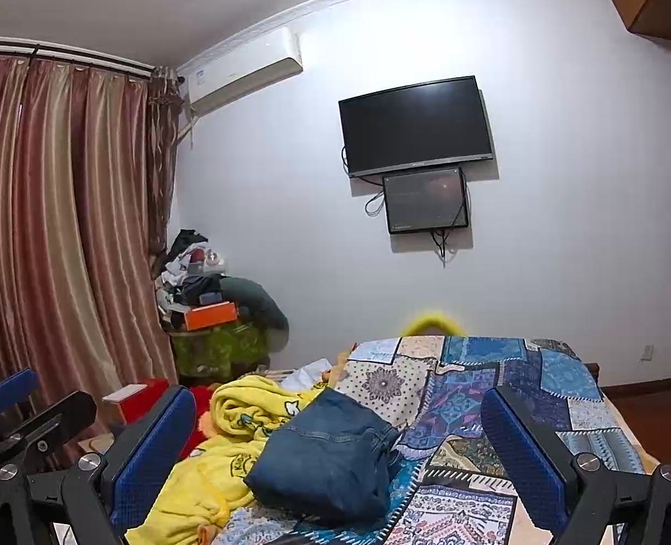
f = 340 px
* **depth at the point at <523, 112>:** 4 ft
* **more remote of the point at <383, 437> and the point at <275, 368>:** The point at <275, 368>
* **the point at <423, 330> z distance from camera:** 6 ft
